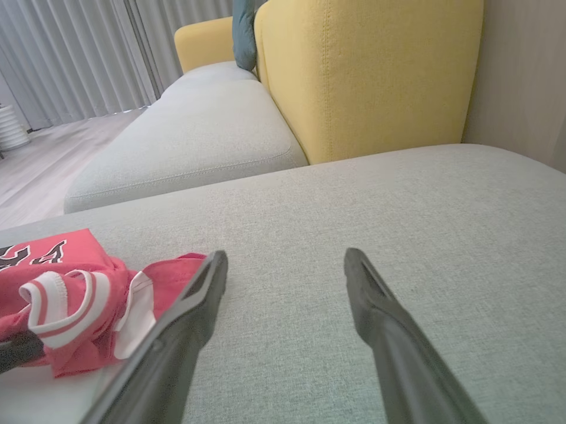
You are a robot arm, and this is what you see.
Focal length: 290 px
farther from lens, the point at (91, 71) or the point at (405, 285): The point at (91, 71)
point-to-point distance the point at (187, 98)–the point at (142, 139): 54.5 cm
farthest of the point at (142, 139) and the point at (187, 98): The point at (187, 98)
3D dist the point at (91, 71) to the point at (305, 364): 411.9 cm
